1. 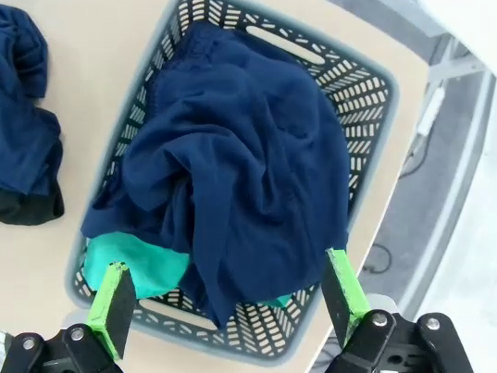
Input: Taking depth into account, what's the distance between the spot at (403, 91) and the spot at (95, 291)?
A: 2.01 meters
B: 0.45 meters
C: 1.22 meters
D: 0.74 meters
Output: B
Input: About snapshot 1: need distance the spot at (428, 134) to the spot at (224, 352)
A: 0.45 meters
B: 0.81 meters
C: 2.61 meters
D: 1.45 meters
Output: D
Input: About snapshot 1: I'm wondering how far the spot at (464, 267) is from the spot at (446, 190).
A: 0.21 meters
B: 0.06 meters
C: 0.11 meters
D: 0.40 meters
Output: D
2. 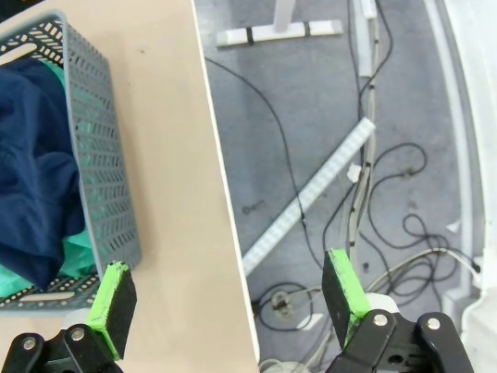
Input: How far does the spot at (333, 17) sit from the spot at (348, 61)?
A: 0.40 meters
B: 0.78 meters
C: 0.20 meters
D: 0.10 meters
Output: C
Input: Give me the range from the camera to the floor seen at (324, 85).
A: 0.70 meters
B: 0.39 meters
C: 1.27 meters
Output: C
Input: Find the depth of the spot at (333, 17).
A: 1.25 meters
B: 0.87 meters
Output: A
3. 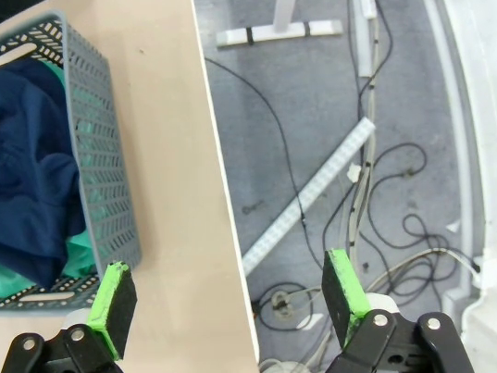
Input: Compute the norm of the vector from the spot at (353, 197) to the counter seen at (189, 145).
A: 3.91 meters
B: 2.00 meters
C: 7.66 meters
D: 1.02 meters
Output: D
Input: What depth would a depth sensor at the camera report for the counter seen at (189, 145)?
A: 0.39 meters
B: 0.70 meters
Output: A
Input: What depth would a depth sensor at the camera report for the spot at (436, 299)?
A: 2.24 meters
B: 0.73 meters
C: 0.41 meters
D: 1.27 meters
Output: D
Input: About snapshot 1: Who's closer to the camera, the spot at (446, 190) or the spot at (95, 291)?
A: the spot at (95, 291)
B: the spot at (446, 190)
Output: A
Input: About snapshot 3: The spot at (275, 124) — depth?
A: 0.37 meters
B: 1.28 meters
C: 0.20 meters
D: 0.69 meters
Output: B
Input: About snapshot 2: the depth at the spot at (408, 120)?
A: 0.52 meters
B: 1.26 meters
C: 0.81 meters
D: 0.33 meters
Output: B
